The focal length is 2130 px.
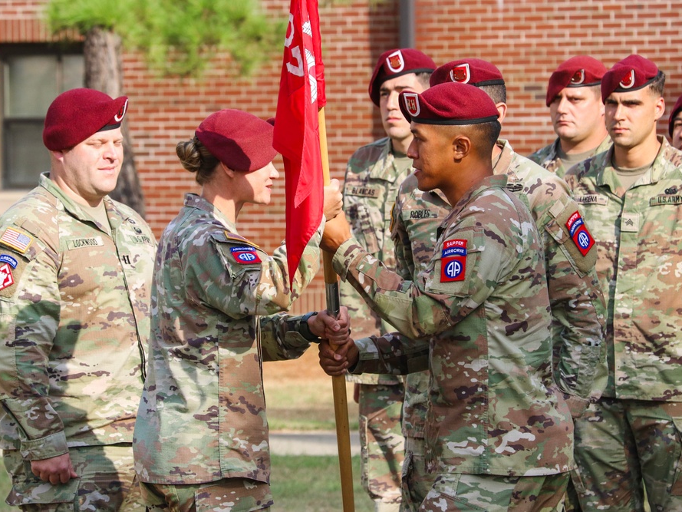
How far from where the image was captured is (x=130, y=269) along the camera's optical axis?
9.55 m

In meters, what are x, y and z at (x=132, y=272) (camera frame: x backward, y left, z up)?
(-9.55, 0.94, -0.08)

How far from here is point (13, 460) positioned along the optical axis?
8.94 metres

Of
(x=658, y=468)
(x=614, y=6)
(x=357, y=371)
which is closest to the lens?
(x=357, y=371)

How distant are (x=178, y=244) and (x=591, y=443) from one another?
3904 mm

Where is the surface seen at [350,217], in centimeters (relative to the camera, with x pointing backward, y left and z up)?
(-1273, -5, 23)

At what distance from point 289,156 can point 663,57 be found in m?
18.0

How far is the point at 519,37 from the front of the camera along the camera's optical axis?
25550mm

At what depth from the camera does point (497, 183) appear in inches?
303

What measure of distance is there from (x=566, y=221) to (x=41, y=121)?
1961 cm

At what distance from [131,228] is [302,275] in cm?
238

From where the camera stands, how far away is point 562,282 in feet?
28.7

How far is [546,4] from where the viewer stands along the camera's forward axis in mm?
25472

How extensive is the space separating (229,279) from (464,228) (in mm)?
843

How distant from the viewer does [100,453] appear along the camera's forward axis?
9022 mm

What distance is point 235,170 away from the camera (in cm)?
804

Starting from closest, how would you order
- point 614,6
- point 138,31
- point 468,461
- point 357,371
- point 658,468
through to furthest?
1. point 468,461
2. point 357,371
3. point 658,468
4. point 138,31
5. point 614,6

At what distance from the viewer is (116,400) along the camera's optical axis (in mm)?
9186

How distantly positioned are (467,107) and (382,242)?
191 inches

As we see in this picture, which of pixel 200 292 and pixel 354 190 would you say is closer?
pixel 200 292

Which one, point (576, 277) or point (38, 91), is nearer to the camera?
point (576, 277)

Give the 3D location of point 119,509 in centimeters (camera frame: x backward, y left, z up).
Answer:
(-908, 94, -108)

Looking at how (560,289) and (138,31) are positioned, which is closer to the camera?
(560,289)
